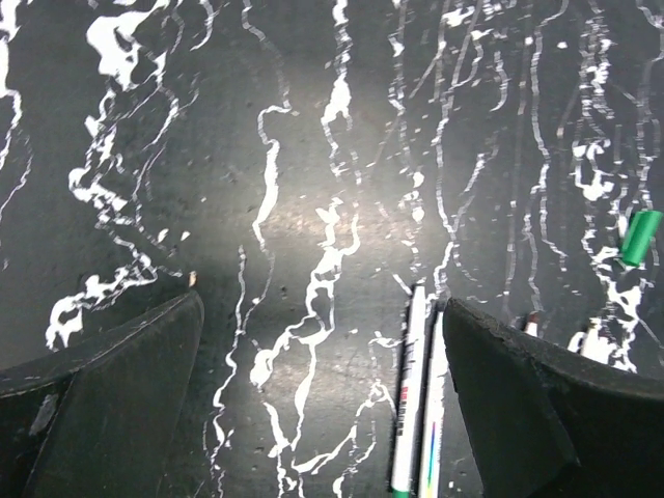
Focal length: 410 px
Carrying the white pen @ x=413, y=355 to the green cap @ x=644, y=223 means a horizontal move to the right in the frame.
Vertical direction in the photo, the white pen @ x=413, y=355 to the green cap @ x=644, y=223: up.
